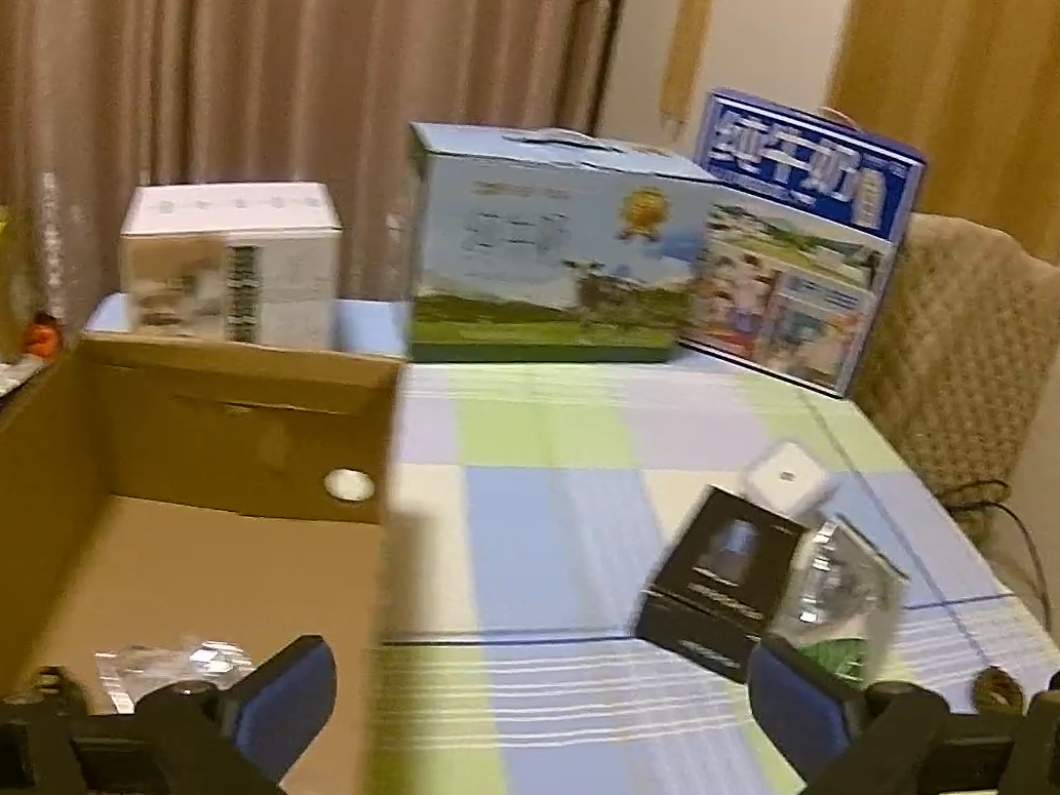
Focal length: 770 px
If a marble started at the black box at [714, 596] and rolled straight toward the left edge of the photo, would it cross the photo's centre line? yes
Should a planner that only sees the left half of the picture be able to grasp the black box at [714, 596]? no
